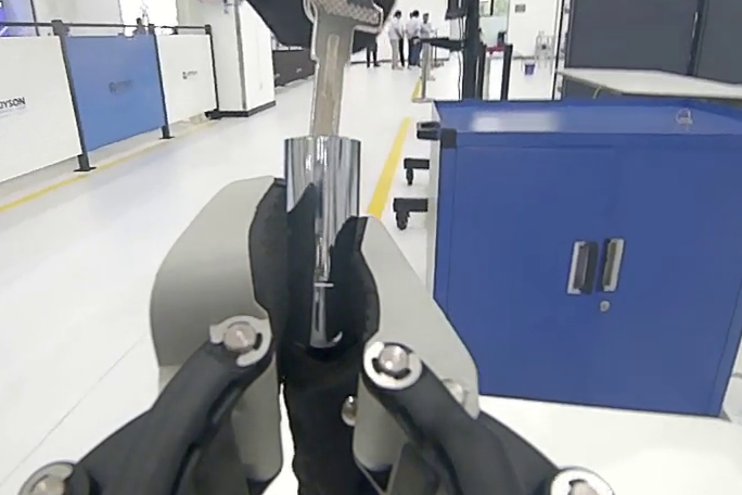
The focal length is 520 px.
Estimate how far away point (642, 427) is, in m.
0.498
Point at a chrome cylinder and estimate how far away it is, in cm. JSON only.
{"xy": [322, 166], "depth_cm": 11.9}
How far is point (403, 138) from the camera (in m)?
4.604
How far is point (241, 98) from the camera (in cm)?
606.5
